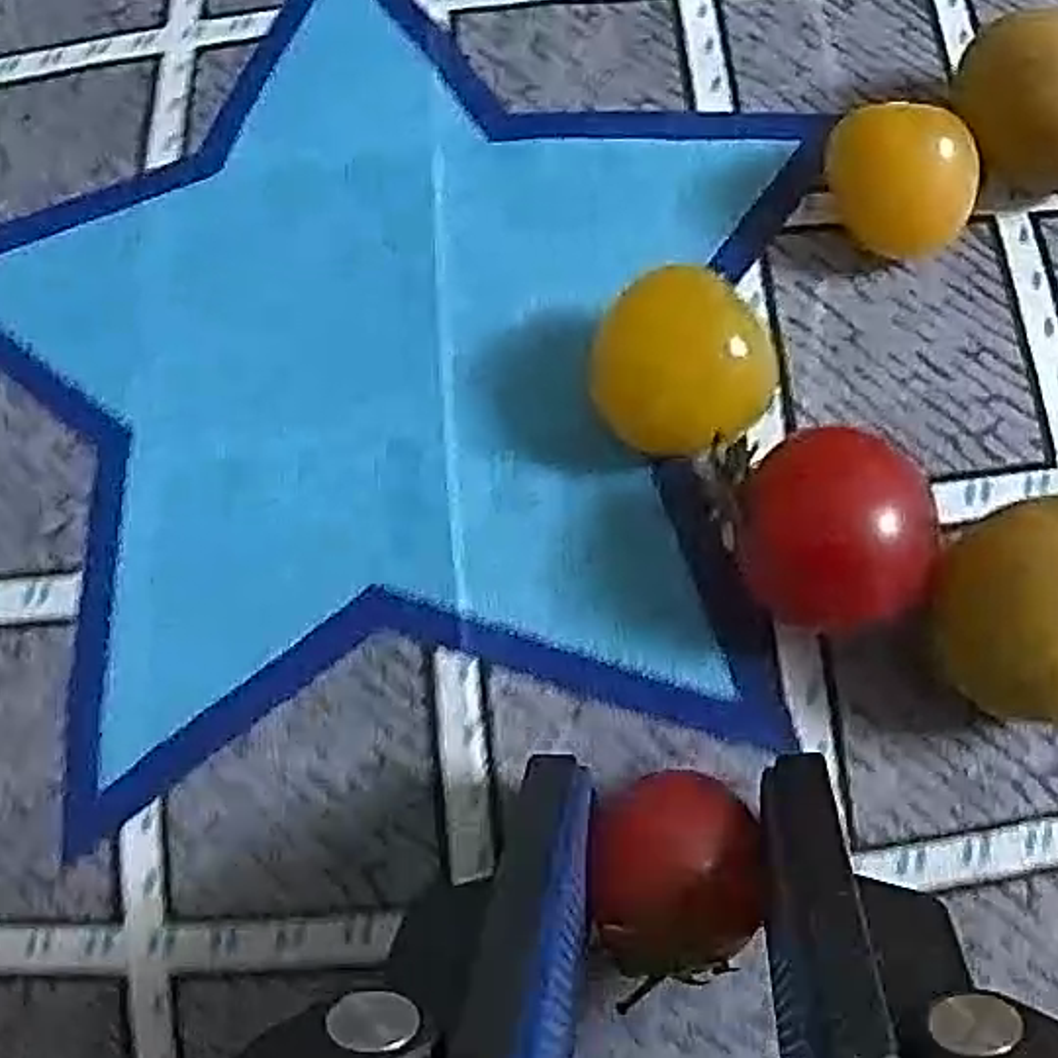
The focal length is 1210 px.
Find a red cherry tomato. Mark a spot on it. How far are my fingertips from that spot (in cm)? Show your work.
Where the fingertips would meet: at (675, 793), depth ≈ 13.1 cm
Red cherry tomato: at (835, 551), depth ≈ 12.6 cm
Ahead = object depth - fingertip depth = 12.6 - 13.1 = -0.5 cm
Right of the fingertips ≈ 1.7 cm
Down from the fingertips ≈ -2.7 cm
Distance = √(ahead² + right² + down²) = √((-0.5)² + 1.7² + (-2.7)²) = 3.2 cm
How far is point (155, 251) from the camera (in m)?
0.151
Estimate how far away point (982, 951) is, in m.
0.128
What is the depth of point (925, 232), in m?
0.149
